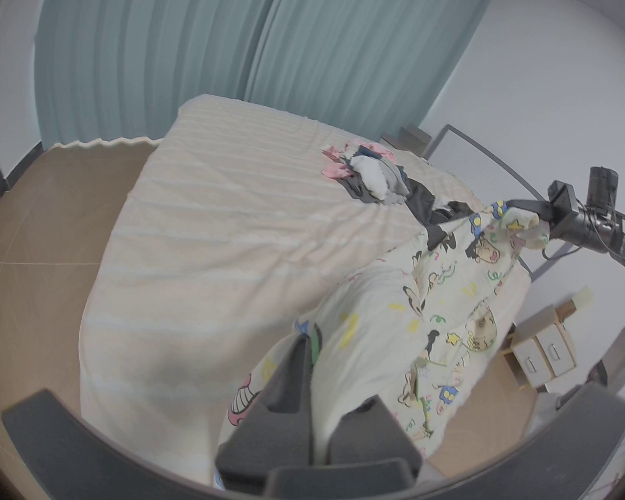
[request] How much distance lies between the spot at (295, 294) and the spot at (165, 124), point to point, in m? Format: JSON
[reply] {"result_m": 1.531}
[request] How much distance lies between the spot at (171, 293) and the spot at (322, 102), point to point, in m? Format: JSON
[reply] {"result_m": 1.591}
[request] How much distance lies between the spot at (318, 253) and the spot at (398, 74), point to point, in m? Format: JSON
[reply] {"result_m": 1.816}
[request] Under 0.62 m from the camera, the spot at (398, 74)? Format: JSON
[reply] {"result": false}
